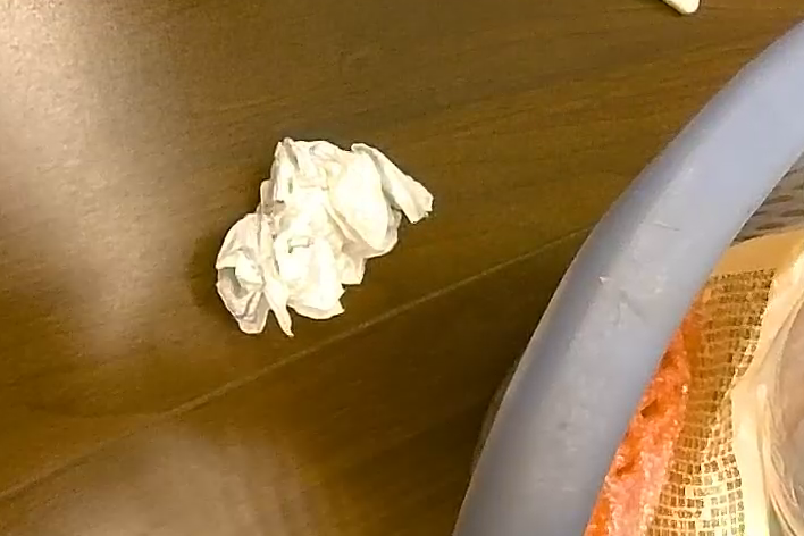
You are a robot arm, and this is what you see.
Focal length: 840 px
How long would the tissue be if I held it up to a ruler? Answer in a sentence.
The longest side of the tissue is approximately 62 mm.
